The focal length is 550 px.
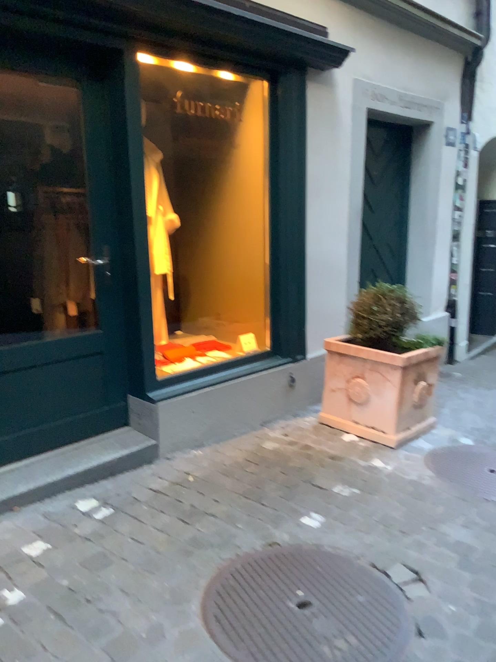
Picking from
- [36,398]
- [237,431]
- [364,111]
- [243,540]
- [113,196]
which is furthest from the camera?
[364,111]

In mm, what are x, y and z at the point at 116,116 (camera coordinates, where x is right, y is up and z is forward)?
(-669, 1060, 2797)

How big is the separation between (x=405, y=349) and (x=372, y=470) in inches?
30.6

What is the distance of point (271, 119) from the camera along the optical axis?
3377 millimetres

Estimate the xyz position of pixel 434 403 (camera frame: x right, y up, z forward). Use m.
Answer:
(1.38, -0.59, 4.02)

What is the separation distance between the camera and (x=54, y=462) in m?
2.71

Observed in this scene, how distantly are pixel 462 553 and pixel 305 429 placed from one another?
1.41 m

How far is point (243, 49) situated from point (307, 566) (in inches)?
102

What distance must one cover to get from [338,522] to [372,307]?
1.40m

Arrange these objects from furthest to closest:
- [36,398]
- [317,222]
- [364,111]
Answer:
[364,111] → [317,222] → [36,398]

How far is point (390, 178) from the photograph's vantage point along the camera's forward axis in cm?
468

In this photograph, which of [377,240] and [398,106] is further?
[377,240]

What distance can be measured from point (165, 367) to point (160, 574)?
138 centimetres

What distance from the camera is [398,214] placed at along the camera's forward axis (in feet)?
15.7

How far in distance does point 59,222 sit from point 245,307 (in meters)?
1.47

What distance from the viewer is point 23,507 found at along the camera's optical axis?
8.10 feet

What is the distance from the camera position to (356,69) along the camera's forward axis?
3760 mm

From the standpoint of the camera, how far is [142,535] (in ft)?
7.38

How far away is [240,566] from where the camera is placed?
2064 millimetres

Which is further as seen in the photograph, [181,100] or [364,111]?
[364,111]

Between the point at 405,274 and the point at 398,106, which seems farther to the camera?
the point at 405,274

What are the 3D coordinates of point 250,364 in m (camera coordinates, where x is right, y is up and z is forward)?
(0.02, -0.26, 3.44)

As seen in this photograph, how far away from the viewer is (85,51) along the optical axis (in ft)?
8.34
